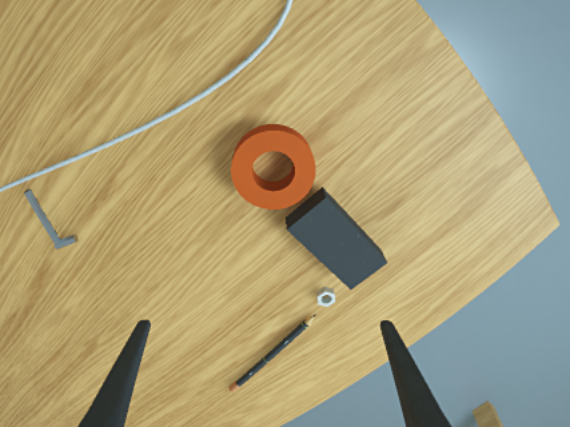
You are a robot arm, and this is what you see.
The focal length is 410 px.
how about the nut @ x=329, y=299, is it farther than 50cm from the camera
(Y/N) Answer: N
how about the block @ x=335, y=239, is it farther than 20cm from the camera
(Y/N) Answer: Y
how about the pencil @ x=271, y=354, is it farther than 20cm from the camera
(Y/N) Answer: Y
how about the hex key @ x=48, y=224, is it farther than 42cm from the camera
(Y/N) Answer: N
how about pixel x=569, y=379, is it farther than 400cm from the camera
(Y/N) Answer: N
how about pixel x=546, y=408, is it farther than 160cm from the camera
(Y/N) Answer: Y
